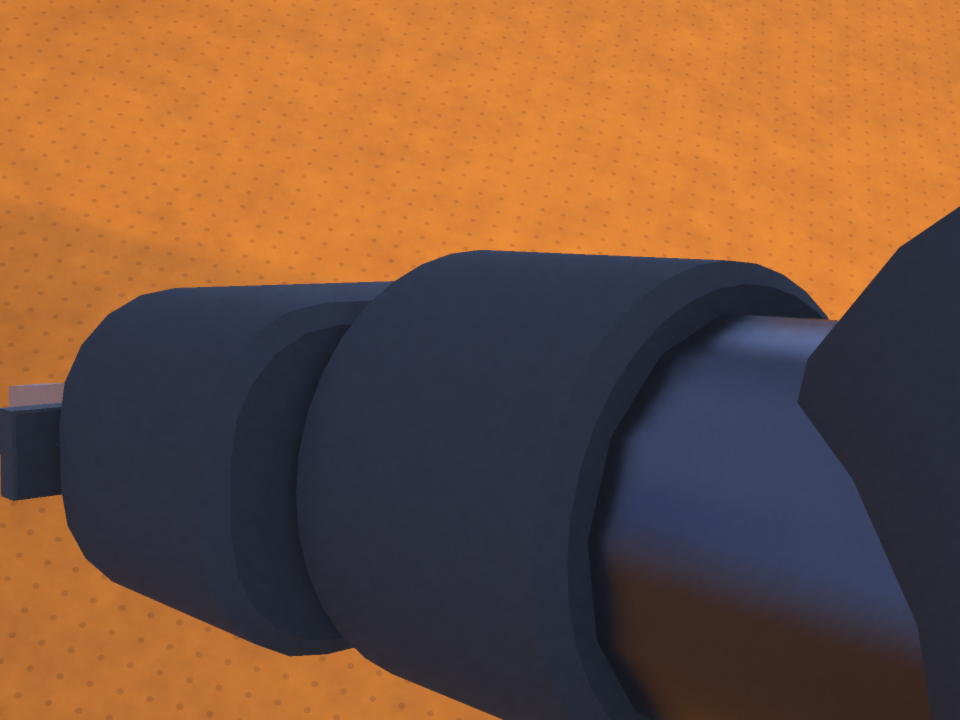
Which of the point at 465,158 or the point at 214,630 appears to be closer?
the point at 214,630

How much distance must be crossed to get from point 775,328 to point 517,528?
40mm

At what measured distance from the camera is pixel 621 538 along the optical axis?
0.549 ft

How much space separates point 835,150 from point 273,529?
1.929 m

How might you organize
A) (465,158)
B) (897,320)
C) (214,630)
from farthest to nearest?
(465,158)
(214,630)
(897,320)

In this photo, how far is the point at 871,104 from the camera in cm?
212.9

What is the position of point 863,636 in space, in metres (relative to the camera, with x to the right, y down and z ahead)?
(0.039, 0.028, 0.143)

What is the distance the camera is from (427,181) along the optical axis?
1.817 meters

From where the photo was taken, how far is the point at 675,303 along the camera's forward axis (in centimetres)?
17.9

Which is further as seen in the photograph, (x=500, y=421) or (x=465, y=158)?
(x=465, y=158)

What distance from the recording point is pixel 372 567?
7.68 inches

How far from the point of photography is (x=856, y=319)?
146 mm

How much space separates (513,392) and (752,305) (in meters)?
0.036

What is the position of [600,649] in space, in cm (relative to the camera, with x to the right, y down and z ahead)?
(1.5, 3.6, 17.4)

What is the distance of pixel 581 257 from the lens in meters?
0.204

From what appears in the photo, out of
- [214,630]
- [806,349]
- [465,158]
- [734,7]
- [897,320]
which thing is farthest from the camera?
[734,7]

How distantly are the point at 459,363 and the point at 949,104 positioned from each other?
2.145 m

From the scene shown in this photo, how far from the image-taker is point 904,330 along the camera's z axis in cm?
14.0

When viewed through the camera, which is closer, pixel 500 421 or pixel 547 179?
pixel 500 421

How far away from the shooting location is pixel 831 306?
179.7 centimetres

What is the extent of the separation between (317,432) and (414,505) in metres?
0.025

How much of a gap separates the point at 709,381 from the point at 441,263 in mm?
61

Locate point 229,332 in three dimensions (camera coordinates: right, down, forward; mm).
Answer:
(-38, -4, 211)
